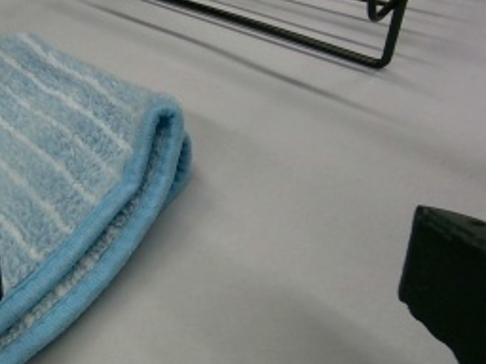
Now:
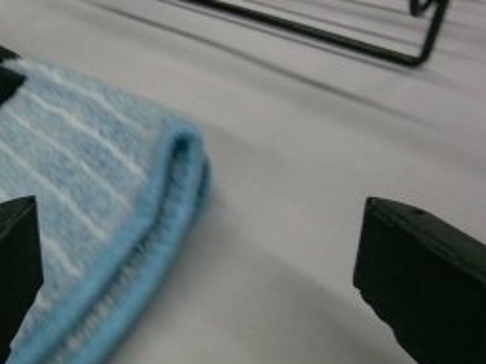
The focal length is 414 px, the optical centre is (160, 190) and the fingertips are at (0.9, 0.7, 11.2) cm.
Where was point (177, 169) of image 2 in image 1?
[160, 143]
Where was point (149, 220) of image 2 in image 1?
[133, 186]
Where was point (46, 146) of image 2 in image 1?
[45, 124]
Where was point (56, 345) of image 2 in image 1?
[45, 292]
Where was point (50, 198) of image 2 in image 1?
[46, 167]
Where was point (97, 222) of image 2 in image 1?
[88, 188]
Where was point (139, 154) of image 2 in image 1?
[128, 132]
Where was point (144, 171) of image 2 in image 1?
[131, 146]
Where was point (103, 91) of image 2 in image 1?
[97, 77]
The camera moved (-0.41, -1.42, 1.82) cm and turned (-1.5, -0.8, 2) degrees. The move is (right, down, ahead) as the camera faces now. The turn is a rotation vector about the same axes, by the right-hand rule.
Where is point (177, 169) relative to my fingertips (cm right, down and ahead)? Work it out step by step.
In image 1: (160, 143)
Lens distortion: small
With the camera's turn undone = (160, 143) rotated by (1.5, 0.8, -2) degrees = (164, 132)
Disparity in y = 132 − 169 = -37 px
Pixels from centre = 132 − 190 = -58 px
Depth = (focal length × move down − pixels from centre × move ahead) ÷ disparity = (414 × (-1.42) − (-58) × 1.82) ÷ (-37) = (-587.88 − (-105.56)) ÷ (-37) = -482.32 ÷ (-37) = 13.0 cm
Right of the camera = (x − centre x) × depth ÷ focal length = (177 − 160) × 13.0 ÷ 414 = 0.5 cm
Down from the camera = (y − centre y) × depth ÷ focal length = (169 − 190) × 13.0 ÷ 414 = -0.7 cm
From the fingertips = (right, down, depth) − fingertips = (0.5, -0.7, 13.0) − (0.9, 0.7, 11.2) = (-0.4, -1.4, 1.8) cm
Would the fingertips close on that exact spot? no
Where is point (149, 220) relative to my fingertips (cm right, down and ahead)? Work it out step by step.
In image 1: (133, 186)
Lens distortion: small
With the camera's turn undone = (133, 186) rotated by (1.5, 0.8, -2) degrees = (138, 176)
Disparity in y = 176 − 220 = -44 px
Pixels from centre = 176 − 190 = -14 px
Depth = (focal length × move down − pixels from centre × move ahead) ÷ disparity = (414 × (-1.42) − (-14) × 1.82) ÷ (-44) = (-587.88 − (-25.48)) ÷ (-44) = -562.4 ÷ (-44) = 12.8 cm
Right of the camera = (x − centre x) × depth ÷ focal length = (149 − 160) × 12.8 ÷ 414 = -0.3 cm
Down from the camera = (y − centre y) × depth ÷ focal length = (220 − 190) × 12.8 ÷ 414 = 0.9 cm
From the fingertips = (right, down, depth) − fingertips = (-0.3, 0.9, 12.8) − (0.9, 0.7, 11.2) = (-1.2, 0.2, 1.6) cm
Would the fingertips close on that exact spot? maybe
